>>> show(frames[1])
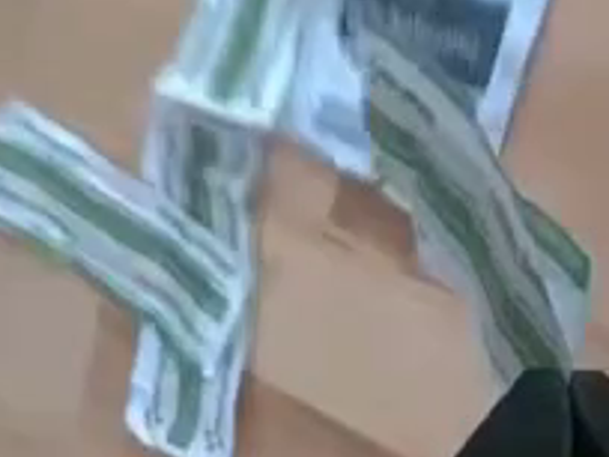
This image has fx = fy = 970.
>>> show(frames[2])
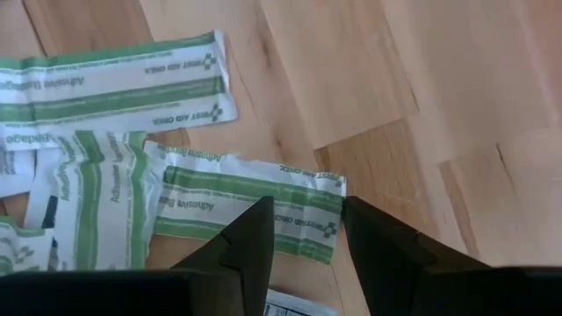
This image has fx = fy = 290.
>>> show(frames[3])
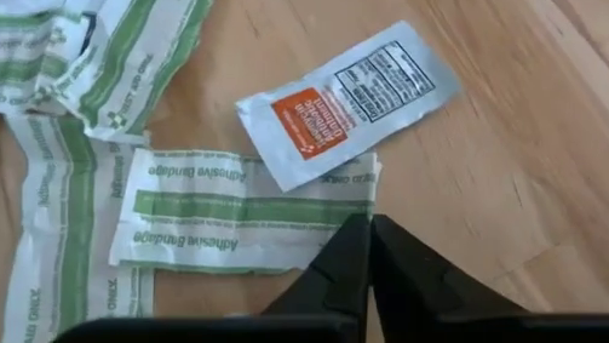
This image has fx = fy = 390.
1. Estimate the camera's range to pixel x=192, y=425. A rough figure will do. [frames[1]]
About 25 cm
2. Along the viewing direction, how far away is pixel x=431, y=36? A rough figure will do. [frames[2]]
About 11 cm
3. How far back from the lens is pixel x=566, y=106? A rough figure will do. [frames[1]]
About 19 cm
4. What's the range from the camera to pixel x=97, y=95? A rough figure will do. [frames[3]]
About 11 cm
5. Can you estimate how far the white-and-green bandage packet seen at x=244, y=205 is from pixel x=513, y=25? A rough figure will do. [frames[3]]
About 9 cm
